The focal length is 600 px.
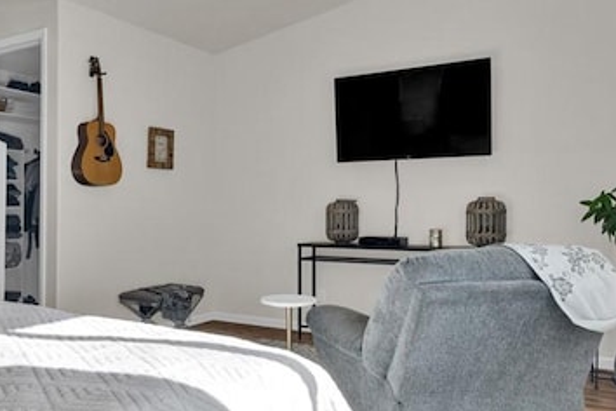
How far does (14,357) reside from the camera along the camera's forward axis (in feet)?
3.72

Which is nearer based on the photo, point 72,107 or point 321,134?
point 72,107

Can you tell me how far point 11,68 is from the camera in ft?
17.1

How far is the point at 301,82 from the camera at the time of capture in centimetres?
531

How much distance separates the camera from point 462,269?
1910 mm

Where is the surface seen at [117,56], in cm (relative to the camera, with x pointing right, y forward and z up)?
(-144, 451, 111)

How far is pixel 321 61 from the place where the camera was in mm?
5250

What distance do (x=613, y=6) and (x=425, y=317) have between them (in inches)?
133

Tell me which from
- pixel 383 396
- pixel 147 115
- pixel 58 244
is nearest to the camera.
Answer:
pixel 383 396

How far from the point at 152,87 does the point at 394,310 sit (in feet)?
11.7

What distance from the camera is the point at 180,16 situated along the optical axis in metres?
4.73

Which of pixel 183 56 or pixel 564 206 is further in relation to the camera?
pixel 183 56

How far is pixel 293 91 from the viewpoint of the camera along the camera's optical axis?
5341mm

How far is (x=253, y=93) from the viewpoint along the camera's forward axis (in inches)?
217

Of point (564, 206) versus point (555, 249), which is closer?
point (555, 249)

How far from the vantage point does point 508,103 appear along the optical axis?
4565 millimetres

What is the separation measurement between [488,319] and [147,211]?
343cm

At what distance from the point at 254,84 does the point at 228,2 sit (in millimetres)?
962

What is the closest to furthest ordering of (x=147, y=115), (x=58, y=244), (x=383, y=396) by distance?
(x=383, y=396) → (x=58, y=244) → (x=147, y=115)

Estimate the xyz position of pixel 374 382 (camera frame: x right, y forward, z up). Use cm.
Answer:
(23, 203, -61)

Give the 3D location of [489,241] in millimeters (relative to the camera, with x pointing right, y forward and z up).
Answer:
(1290, 4404, -267)

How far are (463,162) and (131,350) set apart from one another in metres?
3.84

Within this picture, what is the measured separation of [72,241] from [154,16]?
1.83m
